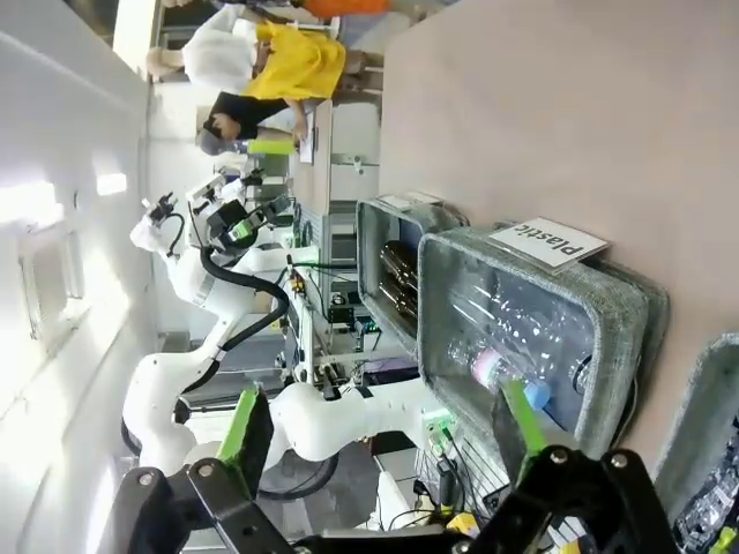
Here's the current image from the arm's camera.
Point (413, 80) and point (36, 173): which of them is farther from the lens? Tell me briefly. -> Point (36, 173).
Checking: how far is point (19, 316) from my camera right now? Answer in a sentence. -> It's 189 cm away.
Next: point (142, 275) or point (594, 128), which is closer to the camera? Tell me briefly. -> Looks like point (594, 128).
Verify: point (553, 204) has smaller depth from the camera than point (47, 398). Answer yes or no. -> Yes
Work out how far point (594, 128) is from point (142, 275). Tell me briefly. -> Best guess: 522 cm.
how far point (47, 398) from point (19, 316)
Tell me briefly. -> Best guess: 58 cm.
